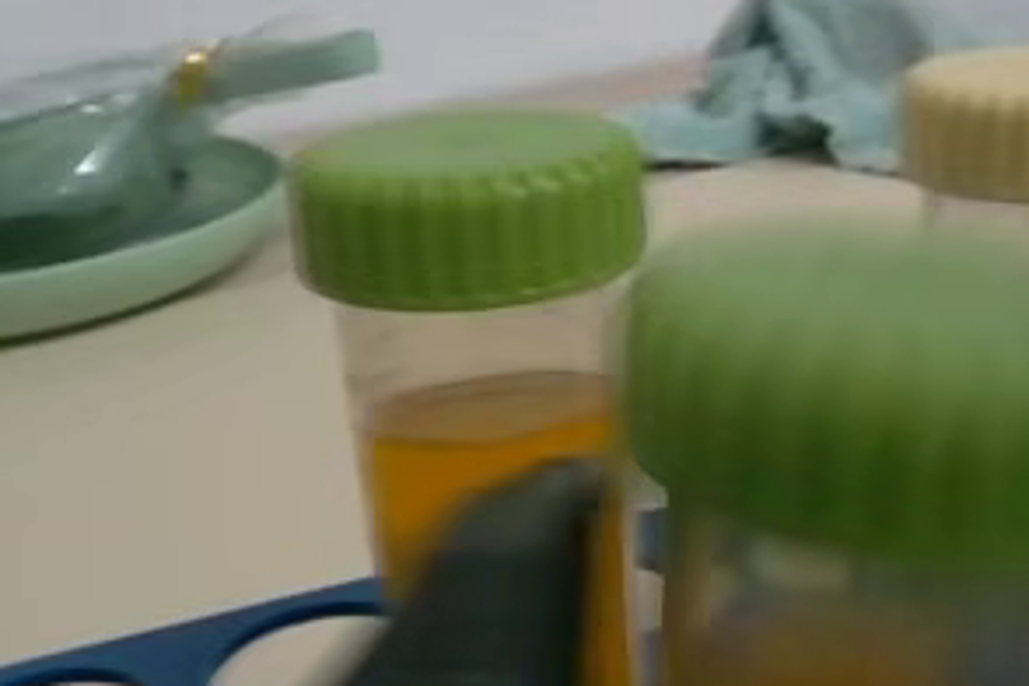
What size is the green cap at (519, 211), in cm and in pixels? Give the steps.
Real size ≈ 3.2 cm
Endpoints: (295, 211), (642, 211)
Size in the image = 642 - 295 = 347 px
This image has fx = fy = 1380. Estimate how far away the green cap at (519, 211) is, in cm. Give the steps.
Depth = focal length × real size / size in the image = 1380 × 3.2 / 347 = 12.7 cm
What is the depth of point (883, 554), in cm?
7.5
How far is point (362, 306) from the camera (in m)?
0.12
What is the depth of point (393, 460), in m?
0.13
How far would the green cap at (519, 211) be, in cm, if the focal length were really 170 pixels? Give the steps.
Depth = focal length × real size / size in the image = 170 × 3.2 / 347 = 1.6 cm
